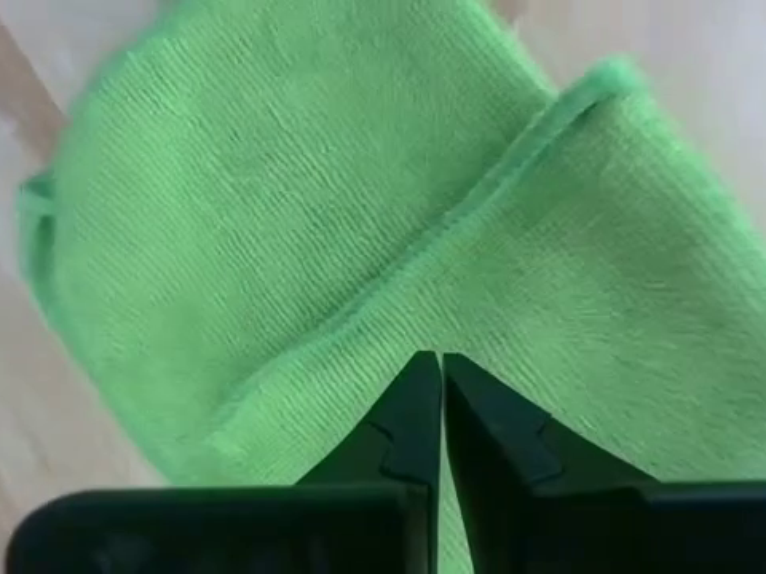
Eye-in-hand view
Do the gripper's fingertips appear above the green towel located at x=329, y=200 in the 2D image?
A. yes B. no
B.
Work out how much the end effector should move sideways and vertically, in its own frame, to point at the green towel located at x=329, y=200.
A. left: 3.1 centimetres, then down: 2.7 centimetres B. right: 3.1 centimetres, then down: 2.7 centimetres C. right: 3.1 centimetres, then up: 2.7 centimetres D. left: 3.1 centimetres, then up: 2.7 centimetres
D.
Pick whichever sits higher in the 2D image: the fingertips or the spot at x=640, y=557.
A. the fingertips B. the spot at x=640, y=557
A.
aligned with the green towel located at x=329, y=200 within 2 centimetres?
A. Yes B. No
B.
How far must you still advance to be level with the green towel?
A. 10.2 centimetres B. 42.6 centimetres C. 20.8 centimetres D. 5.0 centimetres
D.
